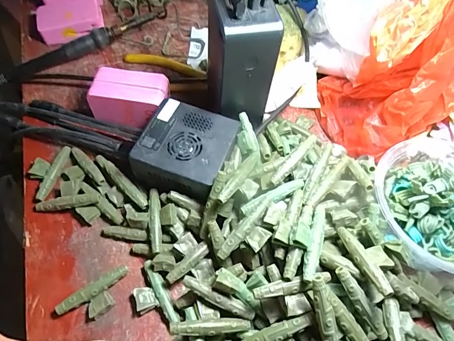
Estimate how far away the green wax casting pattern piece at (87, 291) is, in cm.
25.2
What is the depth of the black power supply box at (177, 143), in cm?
28.8
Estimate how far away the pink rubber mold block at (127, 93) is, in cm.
32.2
